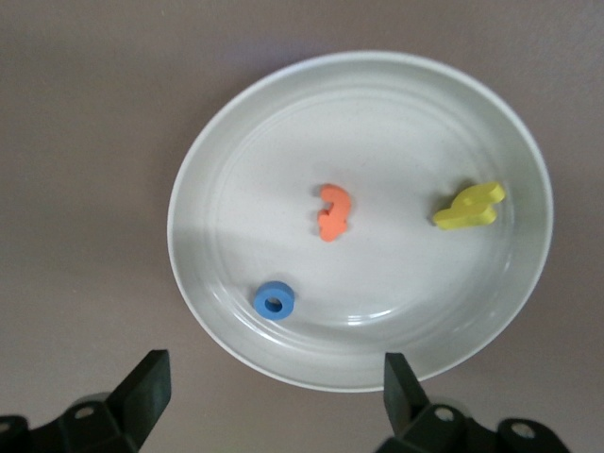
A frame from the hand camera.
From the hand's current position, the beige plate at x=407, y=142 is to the right.
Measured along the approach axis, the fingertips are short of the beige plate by 3 cm.
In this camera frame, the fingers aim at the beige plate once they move up.
